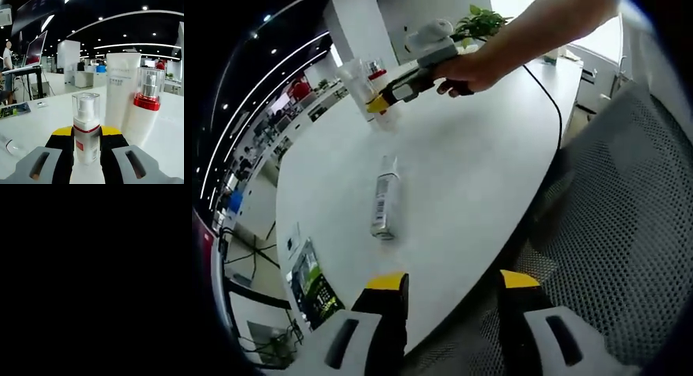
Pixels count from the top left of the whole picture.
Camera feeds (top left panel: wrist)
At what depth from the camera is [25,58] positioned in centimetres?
59.1

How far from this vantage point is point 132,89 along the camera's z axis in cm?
10.8

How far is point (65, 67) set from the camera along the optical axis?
4225 mm

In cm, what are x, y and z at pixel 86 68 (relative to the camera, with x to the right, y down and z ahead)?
(-23.9, -95.3, 348.0)

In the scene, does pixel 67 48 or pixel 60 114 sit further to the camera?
pixel 67 48

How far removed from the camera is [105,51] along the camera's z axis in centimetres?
533.2

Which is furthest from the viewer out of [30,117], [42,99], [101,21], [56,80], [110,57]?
[101,21]

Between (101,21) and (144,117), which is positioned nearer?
(144,117)

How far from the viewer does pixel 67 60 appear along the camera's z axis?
165.72 inches

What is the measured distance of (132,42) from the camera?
401.4cm

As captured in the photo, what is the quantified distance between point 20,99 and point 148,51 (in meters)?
6.909

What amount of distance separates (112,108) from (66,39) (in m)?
5.107

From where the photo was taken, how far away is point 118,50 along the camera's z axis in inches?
210.56

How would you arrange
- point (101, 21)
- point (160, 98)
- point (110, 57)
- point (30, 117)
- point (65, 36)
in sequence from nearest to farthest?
point (160, 98)
point (110, 57)
point (30, 117)
point (101, 21)
point (65, 36)

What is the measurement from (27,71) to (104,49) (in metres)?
5.666

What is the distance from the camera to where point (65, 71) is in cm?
432.3

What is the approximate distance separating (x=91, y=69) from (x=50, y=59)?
10.423 ft

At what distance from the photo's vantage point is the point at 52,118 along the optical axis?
0.863 ft

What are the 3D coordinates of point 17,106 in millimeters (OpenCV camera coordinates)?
(-342, 70, 289)

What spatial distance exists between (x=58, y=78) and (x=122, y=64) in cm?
196.7

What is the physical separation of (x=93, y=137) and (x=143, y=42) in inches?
209.24

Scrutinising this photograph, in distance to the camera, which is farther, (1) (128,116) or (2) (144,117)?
(1) (128,116)

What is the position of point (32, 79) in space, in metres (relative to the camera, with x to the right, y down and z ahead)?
(-1.185, -0.238, 1.454)
